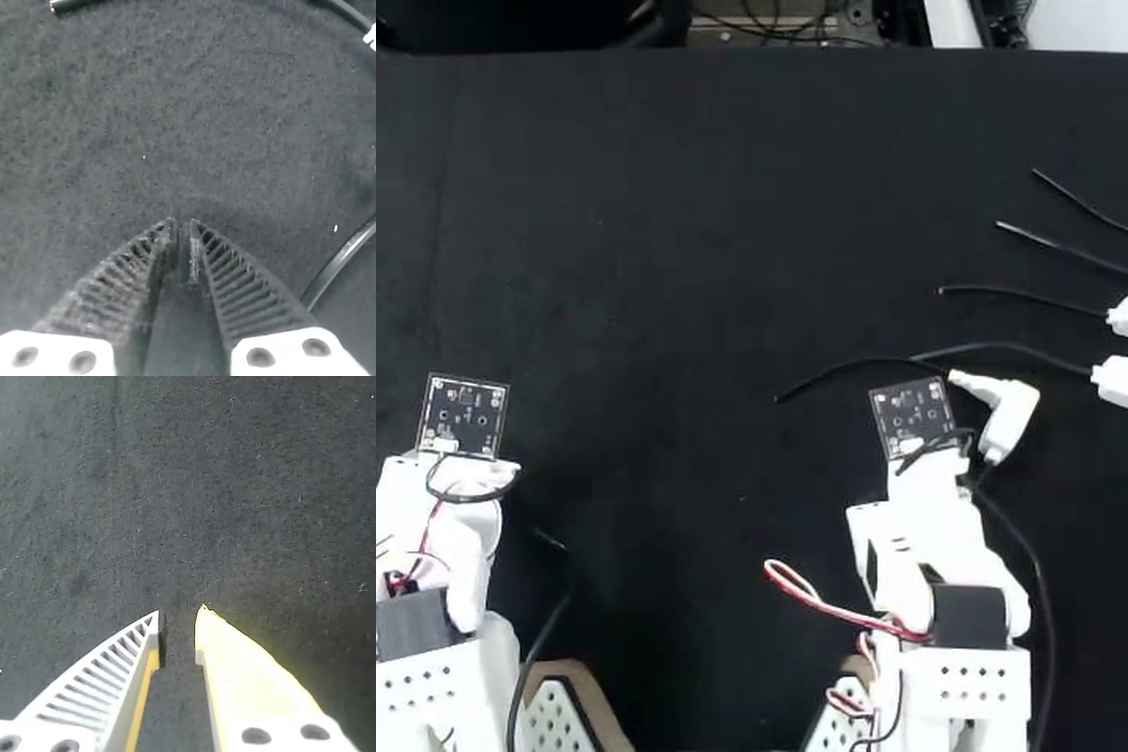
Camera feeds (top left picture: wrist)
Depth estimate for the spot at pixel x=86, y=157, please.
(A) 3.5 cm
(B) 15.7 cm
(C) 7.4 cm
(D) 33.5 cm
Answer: (B)
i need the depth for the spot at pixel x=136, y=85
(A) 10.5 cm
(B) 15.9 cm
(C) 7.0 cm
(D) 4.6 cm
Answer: (B)
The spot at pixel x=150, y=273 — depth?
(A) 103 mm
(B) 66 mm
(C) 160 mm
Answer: (A)
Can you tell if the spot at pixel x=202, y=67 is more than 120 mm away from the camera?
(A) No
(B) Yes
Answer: (B)
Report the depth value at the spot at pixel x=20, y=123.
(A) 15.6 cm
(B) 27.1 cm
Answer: (A)
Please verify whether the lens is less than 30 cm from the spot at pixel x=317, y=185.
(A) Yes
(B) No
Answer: (A)
